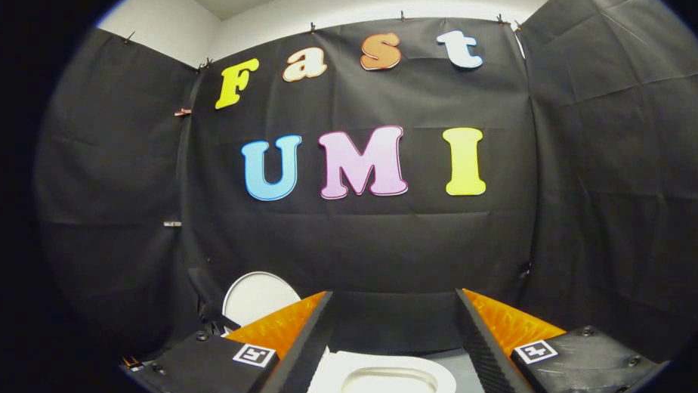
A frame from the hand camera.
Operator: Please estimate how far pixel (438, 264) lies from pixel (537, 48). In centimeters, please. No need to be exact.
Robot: 119 cm.
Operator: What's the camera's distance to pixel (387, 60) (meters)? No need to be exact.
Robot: 1.01 m.
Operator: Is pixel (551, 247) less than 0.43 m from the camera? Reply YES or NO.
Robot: NO.
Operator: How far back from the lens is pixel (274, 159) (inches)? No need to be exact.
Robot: 44 in.
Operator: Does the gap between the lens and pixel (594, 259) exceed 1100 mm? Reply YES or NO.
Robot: NO.
